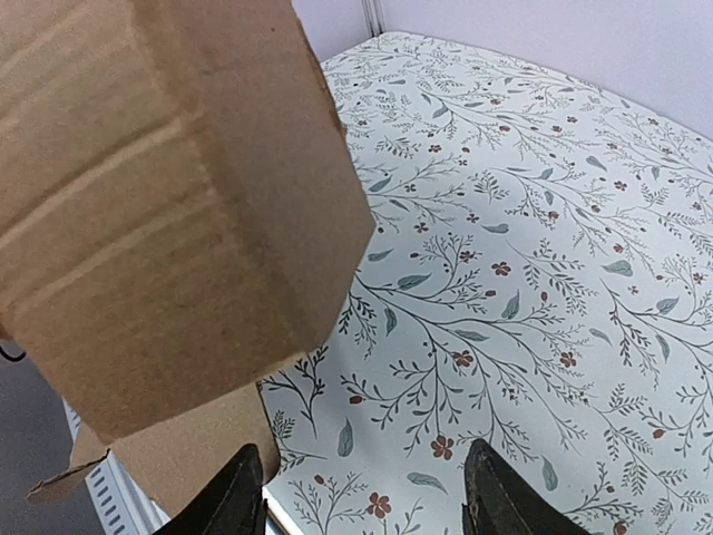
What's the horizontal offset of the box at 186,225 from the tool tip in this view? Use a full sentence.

With respect to the gripper tips, the lateral displacement of the box at 186,225 is 2.6 cm to the left.

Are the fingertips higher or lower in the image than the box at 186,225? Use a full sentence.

In the image, the fingertips appear lower than the box at 186,225.

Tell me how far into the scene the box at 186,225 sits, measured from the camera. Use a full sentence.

The camera is separated from the box at 186,225 by 5.1 cm.

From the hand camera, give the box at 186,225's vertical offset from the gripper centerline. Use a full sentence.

The gripper-frame vertical offset from the gripper line to the box at 186,225 comes out to 7.1 cm up.

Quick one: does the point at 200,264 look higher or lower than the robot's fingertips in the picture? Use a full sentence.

In the picture, the point at 200,264 appears higher than the robot's fingertips.

